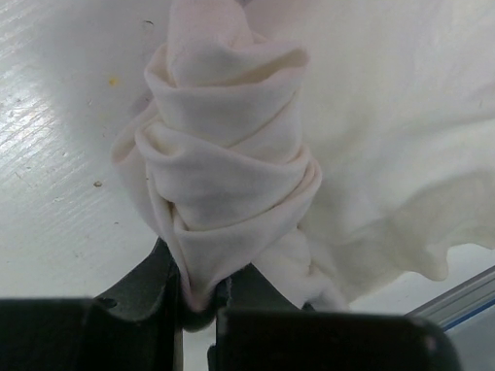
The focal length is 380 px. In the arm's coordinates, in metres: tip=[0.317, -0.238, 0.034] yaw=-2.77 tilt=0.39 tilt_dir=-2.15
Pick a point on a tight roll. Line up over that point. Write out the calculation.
Tight roll: pixel (226, 177)
Where the gripper would land: (195, 202)
Gap right in the image ≈ -0.001 m
Gap up in the image ≈ 0.043 m
Image right, in the arm's axes = (cos(yaw), sin(yaw)) = (cos(-2.77), sin(-2.77)) = (-0.932, -0.363)
Image up, in the arm's axes = (-sin(yaw), cos(yaw)) = (0.363, -0.932)
Move = gap right × image right + gap up × image up = -0.001 × (-0.932, -0.363) + 0.043 × (0.363, -0.932) = (0.017, -0.040) m
Target = tip + move = (0.317, -0.238) + (0.017, -0.040) = (0.334, -0.278) m
Length of the move = √(0.017² + (-0.040)²) = 0.043 m
Lined up already (within 0.02 m)? 0.043 ≥ 0.02, so no
